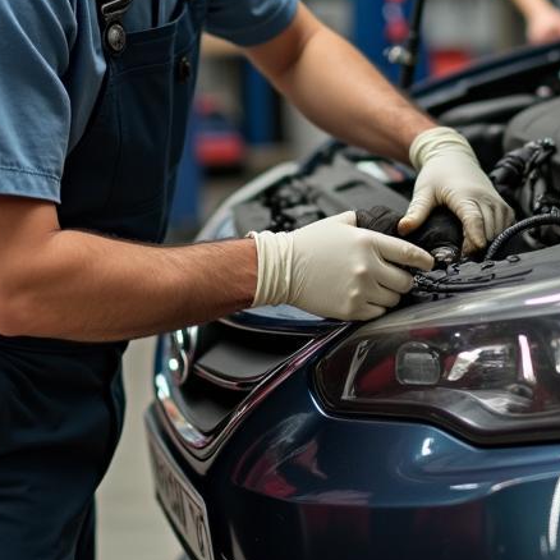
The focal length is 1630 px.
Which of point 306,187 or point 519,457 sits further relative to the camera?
point 306,187

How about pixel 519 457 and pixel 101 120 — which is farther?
pixel 101 120

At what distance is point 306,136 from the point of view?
349 inches

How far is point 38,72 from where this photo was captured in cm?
155

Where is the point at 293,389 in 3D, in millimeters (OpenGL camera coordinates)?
(14, -111, -1676)

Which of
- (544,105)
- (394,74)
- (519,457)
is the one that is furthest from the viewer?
(394,74)

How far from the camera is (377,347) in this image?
1.60 meters

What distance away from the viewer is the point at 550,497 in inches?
55.7

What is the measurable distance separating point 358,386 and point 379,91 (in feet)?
2.27

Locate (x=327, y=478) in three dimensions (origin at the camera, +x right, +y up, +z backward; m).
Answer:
(0.05, -0.19, -1.57)

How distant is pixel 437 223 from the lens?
6.12 feet

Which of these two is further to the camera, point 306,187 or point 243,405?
point 306,187

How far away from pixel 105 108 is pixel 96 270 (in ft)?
0.78

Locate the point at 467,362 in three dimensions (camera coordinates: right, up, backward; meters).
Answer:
(0.17, -0.08, -1.52)

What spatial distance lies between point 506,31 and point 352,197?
23.0 ft

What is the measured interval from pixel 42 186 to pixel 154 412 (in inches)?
24.3

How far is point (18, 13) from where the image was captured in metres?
1.55

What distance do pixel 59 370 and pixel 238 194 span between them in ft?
2.37

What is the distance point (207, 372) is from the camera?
6.30 feet

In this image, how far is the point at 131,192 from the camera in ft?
5.97

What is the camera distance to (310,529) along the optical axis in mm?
1568

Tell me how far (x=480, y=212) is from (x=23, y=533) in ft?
2.00

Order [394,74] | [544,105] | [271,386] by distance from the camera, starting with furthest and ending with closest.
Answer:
[394,74]
[544,105]
[271,386]
